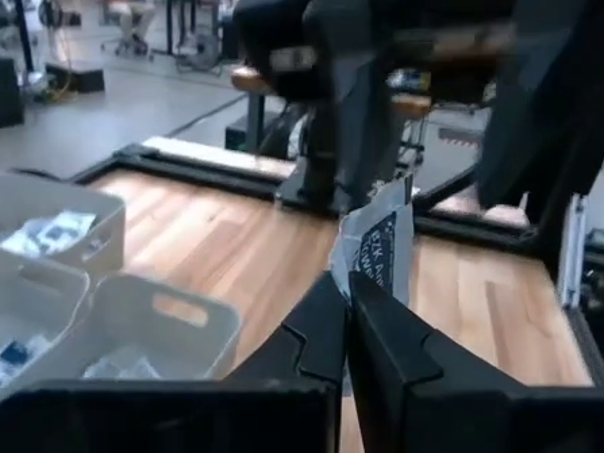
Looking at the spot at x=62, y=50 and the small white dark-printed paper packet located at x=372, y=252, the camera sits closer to the small white dark-printed paper packet located at x=372, y=252.
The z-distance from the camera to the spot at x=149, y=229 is 62.5 centimeters.
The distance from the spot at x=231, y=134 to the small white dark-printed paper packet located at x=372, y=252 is 213.7 centimeters.
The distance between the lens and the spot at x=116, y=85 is 449.3 centimeters.
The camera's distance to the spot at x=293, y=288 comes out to 53.7 centimeters.
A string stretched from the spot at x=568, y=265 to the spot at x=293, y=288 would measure 37.2 centimeters.
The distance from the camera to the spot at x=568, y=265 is 58.3 centimeters.
